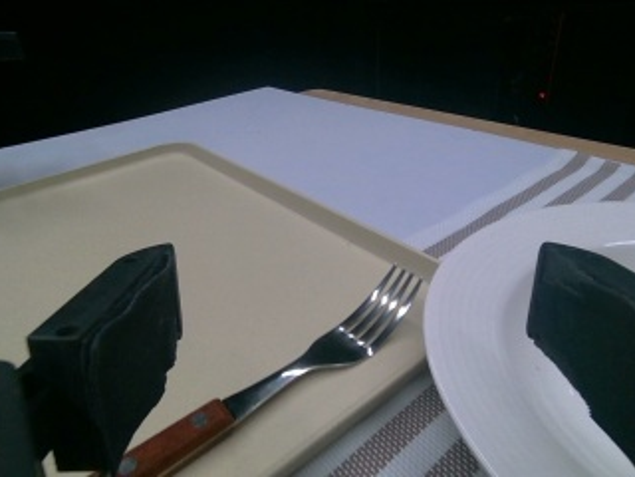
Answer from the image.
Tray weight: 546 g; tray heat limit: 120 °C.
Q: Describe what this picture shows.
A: A fork with a wooden handle lies on a beige tray beside a white plate on a striped cloth, with dark gripper fingers at the sides.
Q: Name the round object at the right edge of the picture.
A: It is a white plate.
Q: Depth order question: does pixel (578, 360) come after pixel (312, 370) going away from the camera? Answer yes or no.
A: no
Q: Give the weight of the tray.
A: 546 g
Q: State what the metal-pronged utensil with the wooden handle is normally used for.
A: Picking up and eating food.
